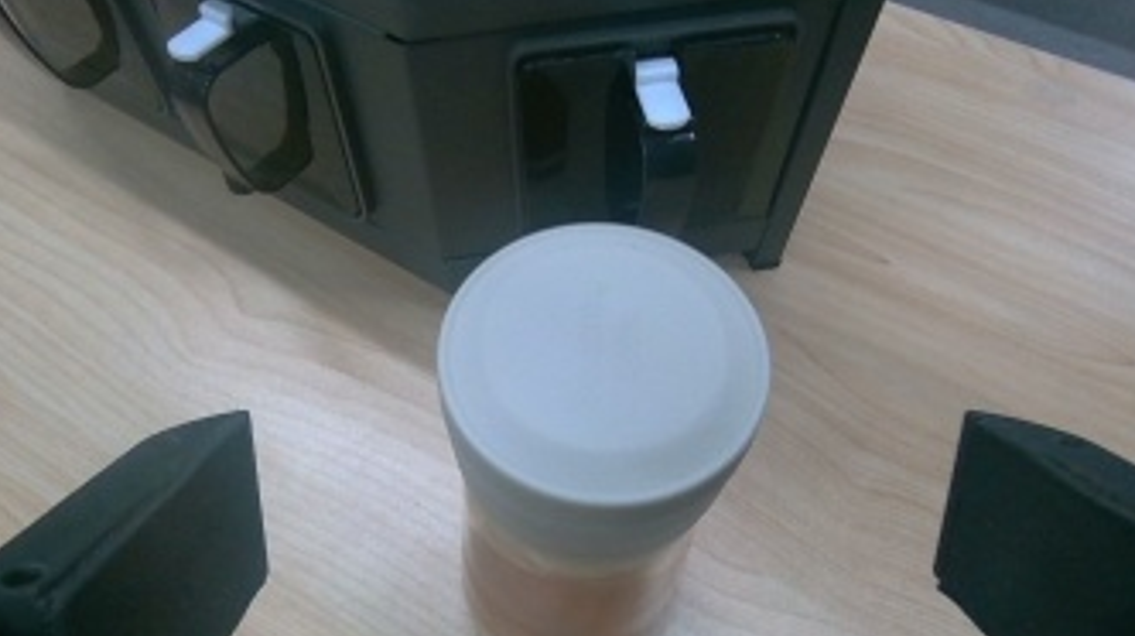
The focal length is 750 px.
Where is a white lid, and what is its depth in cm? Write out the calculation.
Position in the image: (603, 347)
Opposite edges: (603, 227), (603, 555)
Span in the image = 555 - 227 = 328 px
True span ≈ 5.6 cm
Depth = focal length * true span / span in the image = 750 * 5.6 / 328 = 12.8 cm
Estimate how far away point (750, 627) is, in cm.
22.2
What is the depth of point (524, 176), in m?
0.23
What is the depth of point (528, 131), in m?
0.21
